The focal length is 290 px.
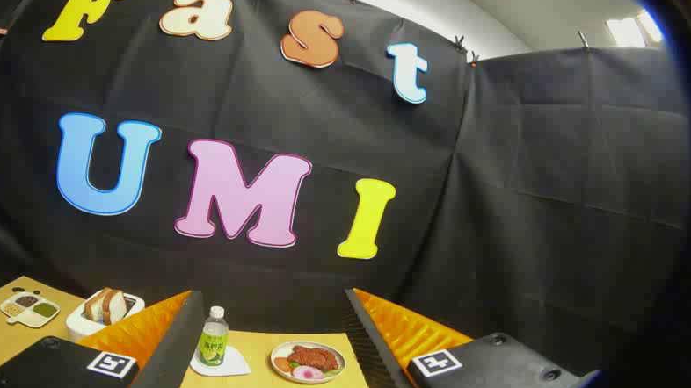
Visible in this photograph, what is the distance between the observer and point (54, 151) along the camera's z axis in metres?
0.484

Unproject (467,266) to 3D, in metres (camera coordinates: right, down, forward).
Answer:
(0.455, 0.298, 0.958)

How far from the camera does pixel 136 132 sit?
1.942ft

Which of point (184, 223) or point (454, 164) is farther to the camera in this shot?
point (454, 164)

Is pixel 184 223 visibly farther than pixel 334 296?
No

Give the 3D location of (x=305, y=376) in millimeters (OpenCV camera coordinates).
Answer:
(-62, 511, 566)

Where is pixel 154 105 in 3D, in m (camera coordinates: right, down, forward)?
(-0.491, -0.269, 0.601)

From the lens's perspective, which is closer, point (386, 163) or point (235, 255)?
point (235, 255)

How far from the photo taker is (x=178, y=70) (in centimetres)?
61.4

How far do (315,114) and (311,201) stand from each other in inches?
11.22

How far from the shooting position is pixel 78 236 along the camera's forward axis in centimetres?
54.8

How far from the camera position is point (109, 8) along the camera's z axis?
0.468 m

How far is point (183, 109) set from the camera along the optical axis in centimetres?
63.7

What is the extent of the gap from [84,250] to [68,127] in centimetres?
42.0

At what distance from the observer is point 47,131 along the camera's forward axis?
46.4cm

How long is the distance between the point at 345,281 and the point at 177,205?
580 mm

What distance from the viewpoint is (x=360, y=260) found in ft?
3.006

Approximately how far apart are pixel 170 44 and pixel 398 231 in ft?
3.193

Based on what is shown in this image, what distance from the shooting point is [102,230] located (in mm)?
581

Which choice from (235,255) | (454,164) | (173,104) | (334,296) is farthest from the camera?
(454,164)

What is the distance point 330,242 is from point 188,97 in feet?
2.071

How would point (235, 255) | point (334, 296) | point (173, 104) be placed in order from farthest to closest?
point (334, 296)
point (235, 255)
point (173, 104)

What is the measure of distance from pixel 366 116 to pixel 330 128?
0.428 ft
